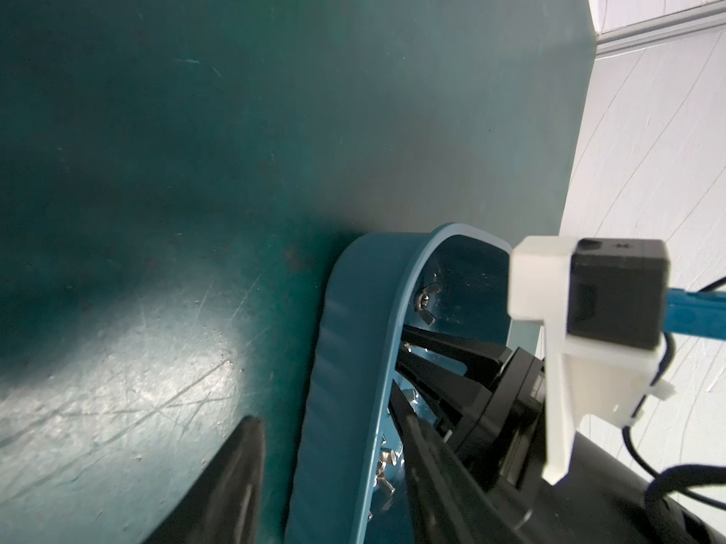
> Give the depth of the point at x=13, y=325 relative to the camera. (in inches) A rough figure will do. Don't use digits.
three inches
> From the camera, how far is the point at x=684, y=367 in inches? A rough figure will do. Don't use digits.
twenty-two inches
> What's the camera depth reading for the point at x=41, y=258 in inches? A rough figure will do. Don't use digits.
three inches
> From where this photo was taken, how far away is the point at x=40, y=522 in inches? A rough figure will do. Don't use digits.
four inches
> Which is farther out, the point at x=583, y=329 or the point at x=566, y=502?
the point at x=566, y=502
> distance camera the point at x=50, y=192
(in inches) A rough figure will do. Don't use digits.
three inches
